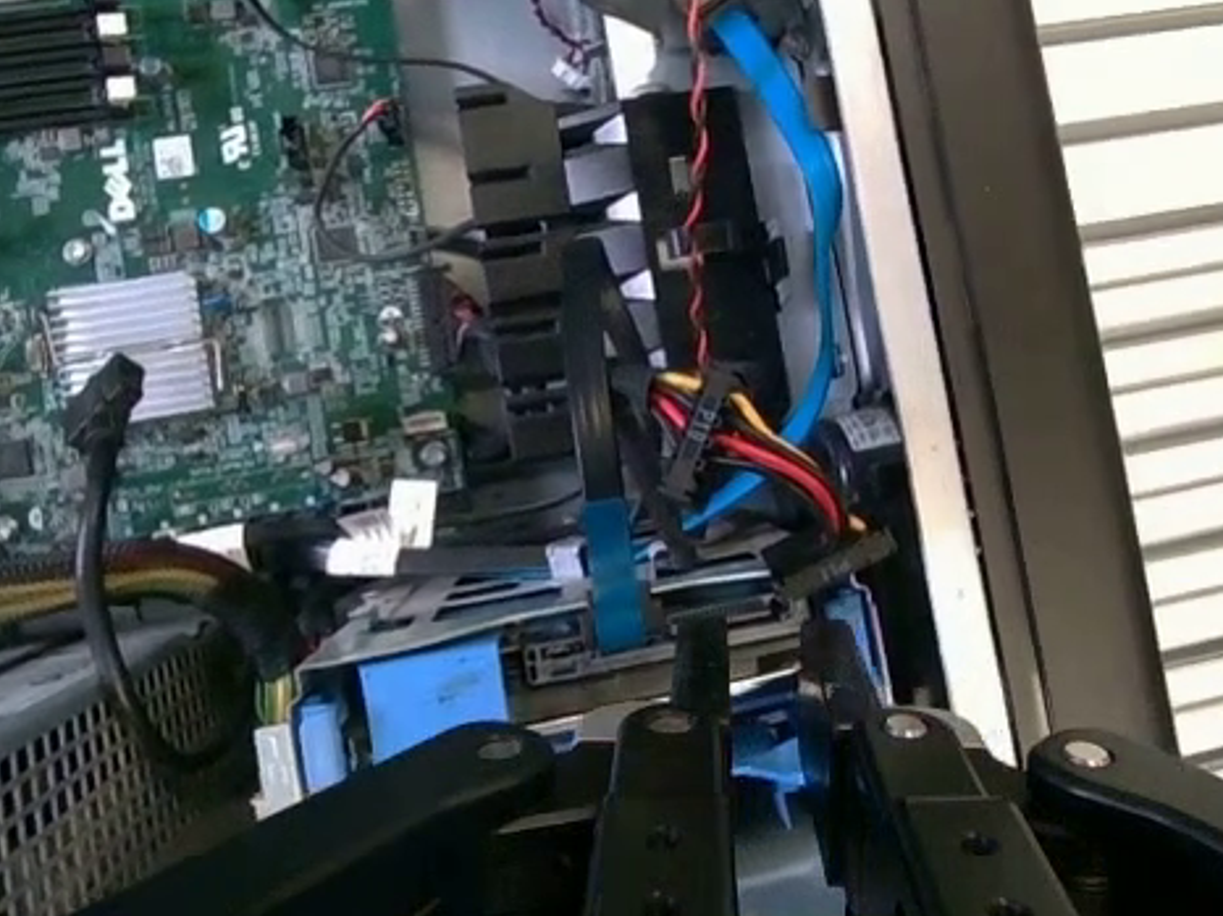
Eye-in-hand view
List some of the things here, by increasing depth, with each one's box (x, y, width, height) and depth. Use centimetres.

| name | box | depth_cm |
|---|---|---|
| black cable connector | [661, 365, 82, 139] | 16.8 |
| blue flat cable | [583, 499, 65, 155] | 17.3 |
| black cable connector | [772, 530, 123, 71] | 19.8 |
| blue flat cable | [685, 8, 160, 522] | 22.4 |
| black cable connector | [63, 354, 81, 100] | 26.4 |
| silver heatsink | [47, 273, 168, 150] | 32.0 |

